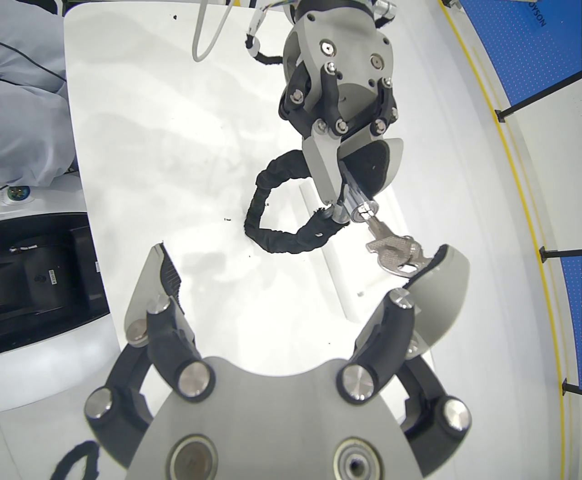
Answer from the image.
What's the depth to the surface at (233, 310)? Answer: 38.3 centimeters
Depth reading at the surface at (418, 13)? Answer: 188.4 centimeters
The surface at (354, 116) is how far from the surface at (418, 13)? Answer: 293.1 centimeters
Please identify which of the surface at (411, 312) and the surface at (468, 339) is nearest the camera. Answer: the surface at (411, 312)
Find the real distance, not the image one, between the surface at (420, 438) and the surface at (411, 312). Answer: 3.6 centimeters
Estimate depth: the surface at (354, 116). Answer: 16.0 centimeters
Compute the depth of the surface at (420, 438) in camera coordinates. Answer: 5.4 centimeters
